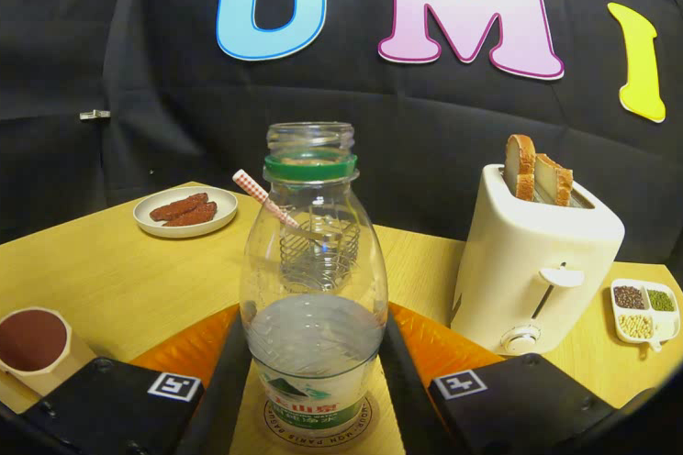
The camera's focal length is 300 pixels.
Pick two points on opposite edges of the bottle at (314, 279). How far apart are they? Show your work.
True size ≈ 5.4 cm
Opposite edges: (241, 279), (386, 279)
Size in pixels = 386 − 241 = 145 px
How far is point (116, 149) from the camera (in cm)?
86.5
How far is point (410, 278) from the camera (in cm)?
36.1
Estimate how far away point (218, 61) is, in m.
0.656
